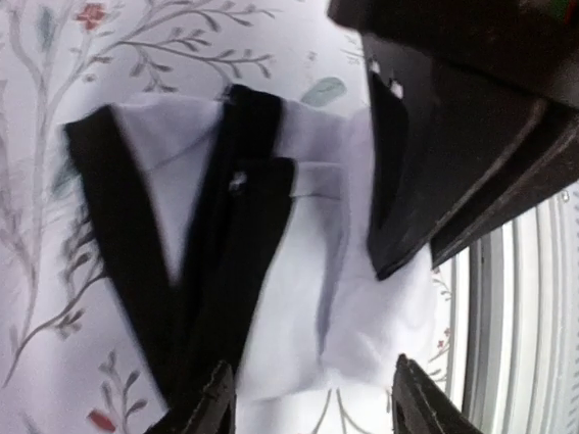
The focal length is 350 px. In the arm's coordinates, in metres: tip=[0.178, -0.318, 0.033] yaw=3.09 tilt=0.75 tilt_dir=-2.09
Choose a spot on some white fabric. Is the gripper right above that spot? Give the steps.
White fabric: at (330, 326)
Where the gripper would land: (284, 354)
Gap right in the picture ≈ 0.015 m
Gap up in the picture ≈ 0.011 m
Picture right, in the arm's axes = (cos(yaw), sin(yaw)) = (cos(3.09), sin(3.09)) = (-0.999, 0.052)
Picture up, in the arm's axes = (-sin(yaw), cos(yaw)) = (-0.052, -0.999)
Move = gap right * picture right + gap up * picture up = 0.015 * (-0.999, 0.052) + 0.011 * (-0.052, -0.999) = (-0.016, -0.010) m
Goal = tip + move = (0.178, -0.318) + (-0.016, -0.010) = (0.162, -0.328) m
Length of the move = sqrt((-0.016)^2 + (-0.010)^2) = 0.019 m
Lined up (within 0.02 m)? 0.019 < 0.02, so yes
